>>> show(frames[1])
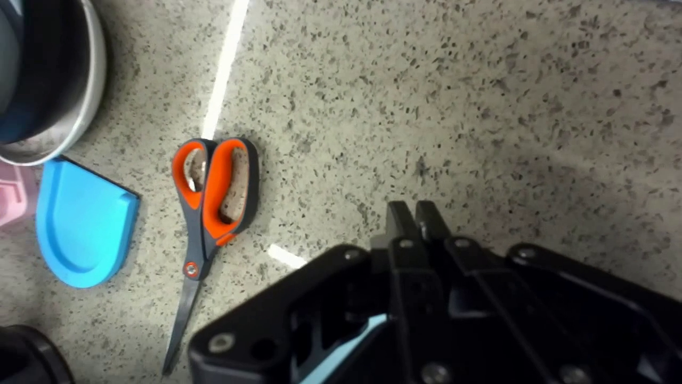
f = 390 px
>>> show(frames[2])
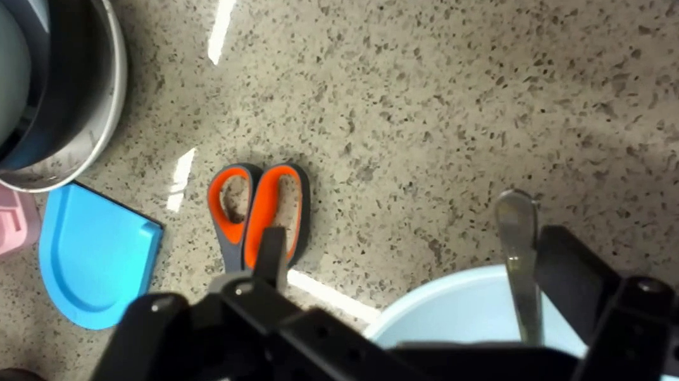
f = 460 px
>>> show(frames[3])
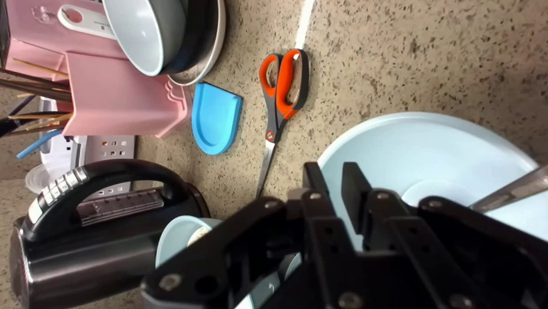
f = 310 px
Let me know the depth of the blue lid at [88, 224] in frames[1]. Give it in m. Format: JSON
{"answer_m": 0.348}
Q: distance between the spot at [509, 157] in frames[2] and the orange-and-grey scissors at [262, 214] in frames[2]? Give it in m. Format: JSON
{"answer_m": 0.150}
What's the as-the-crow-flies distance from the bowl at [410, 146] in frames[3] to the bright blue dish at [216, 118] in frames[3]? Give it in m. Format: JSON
{"answer_m": 0.309}
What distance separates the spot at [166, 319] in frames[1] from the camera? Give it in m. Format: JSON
{"answer_m": 0.327}
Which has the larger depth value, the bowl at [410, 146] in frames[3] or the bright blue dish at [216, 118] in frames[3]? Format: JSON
{"answer": "bright blue dish"}
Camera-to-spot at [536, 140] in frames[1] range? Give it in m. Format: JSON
{"answer_m": 0.219}
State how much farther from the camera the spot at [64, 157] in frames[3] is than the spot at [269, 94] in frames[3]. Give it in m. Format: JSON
{"answer_m": 0.366}
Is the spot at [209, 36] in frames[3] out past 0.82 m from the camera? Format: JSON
{"answer": false}
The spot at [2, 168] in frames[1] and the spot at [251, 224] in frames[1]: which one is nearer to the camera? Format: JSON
{"answer": "spot at [251, 224] in frames[1]"}
